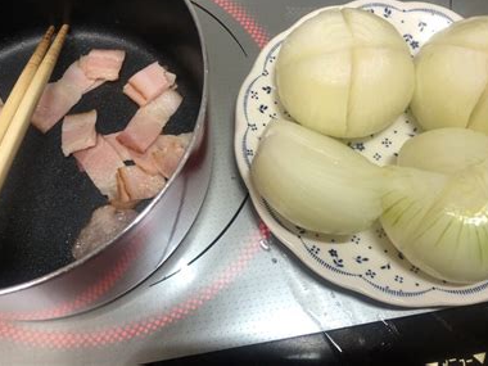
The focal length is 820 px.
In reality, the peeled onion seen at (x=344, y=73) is seven centimetres wide.
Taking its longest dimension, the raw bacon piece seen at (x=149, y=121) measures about five centimetres.
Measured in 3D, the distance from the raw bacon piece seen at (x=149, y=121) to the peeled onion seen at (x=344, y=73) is thirteen centimetres.
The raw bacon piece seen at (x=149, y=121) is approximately two centimetres in width.
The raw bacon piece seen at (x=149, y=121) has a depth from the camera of fifty-one centimetres.
